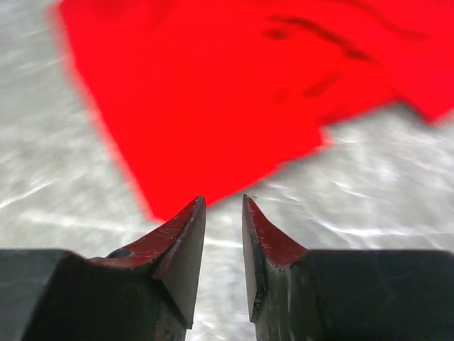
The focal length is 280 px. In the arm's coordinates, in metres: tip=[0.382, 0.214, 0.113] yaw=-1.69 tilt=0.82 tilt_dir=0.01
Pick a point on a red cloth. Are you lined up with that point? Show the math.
Red cloth: at (211, 92)
Where the gripper would land if lowered vertically: (242, 183)
Offset right in the image ≈ -0.025 m
Offset up in the image ≈ 0.076 m
Image right, in the arm's axes = (cos(yaw), sin(yaw)) = (cos(-1.69), sin(-1.69)) = (-0.119, -0.993)
Image up, in the arm's axes = (-sin(yaw), cos(yaw)) = (0.993, -0.119)
Move = offset right * image right + offset up * image up = -0.025 * (-0.119, -0.993) + 0.076 * (0.993, -0.119) = (0.078, 0.016) m
Target = tip + move = (0.382, 0.214) + (0.078, 0.016) = (0.460, 0.230) m
Length of the move = sqrt(0.078^2 + 0.016^2) = 0.080 m
Lined up (within 0.02 m)? 0.080 >= 0.02, so no
